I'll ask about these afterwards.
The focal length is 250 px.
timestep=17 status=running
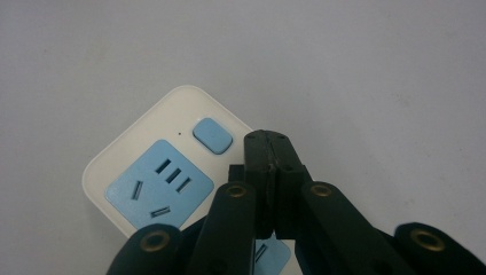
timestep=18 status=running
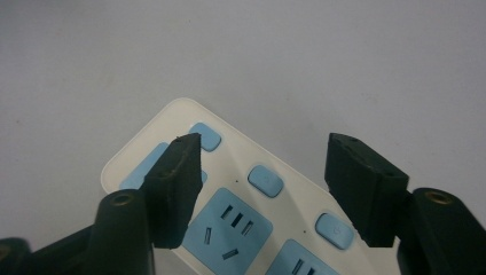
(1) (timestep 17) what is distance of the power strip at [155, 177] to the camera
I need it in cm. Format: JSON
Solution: {"answer_cm": 10.7}
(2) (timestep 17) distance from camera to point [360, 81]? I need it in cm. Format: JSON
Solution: {"answer_cm": 16.7}
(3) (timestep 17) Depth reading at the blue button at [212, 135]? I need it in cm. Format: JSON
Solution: {"answer_cm": 11.4}
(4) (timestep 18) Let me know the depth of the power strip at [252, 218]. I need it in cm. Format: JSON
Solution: {"answer_cm": 12.3}
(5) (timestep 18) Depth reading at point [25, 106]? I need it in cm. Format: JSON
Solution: {"answer_cm": 17.6}
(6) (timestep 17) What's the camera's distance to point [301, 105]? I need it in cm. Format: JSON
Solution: {"answer_cm": 15.8}
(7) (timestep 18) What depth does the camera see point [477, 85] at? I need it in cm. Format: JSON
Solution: {"answer_cm": 19.7}
